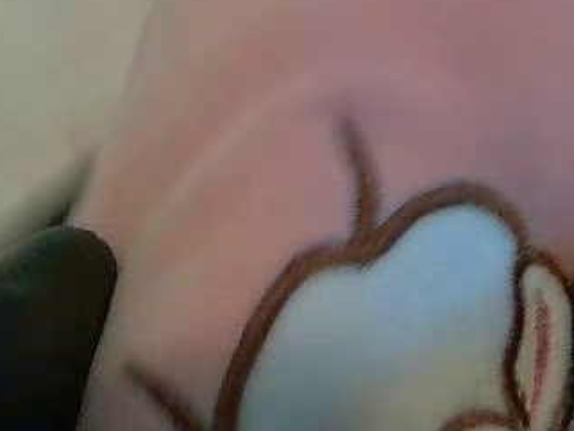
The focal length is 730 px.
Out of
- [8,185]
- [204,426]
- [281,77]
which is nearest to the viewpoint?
[204,426]

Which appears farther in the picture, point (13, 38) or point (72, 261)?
point (13, 38)

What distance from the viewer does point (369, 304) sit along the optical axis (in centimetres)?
8.2

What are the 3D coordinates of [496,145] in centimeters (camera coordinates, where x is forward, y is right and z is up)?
(9.4, 2.7, 0.9)

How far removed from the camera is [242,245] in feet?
0.277

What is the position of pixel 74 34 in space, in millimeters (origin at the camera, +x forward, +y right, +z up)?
(196, -57, 49)

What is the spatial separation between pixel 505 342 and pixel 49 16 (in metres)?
0.160

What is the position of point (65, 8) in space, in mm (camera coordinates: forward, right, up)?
(200, -61, 57)

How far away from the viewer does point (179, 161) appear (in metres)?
0.093

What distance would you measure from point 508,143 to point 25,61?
0.140 m

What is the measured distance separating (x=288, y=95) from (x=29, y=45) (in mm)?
124

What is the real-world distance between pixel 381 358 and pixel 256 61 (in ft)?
0.144

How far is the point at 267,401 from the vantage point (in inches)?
3.00

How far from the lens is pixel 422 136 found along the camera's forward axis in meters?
0.091

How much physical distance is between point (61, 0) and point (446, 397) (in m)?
0.165

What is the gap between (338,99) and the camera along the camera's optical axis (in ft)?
0.302

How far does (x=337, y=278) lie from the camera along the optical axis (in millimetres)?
82

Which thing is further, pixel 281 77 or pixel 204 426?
pixel 281 77

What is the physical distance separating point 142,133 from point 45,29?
11.4 cm

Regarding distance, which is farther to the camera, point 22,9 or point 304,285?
point 22,9

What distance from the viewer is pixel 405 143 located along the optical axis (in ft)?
0.294

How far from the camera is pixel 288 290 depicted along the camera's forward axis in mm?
81

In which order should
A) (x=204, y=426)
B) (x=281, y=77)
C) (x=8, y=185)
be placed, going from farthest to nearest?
(x=8, y=185) → (x=281, y=77) → (x=204, y=426)
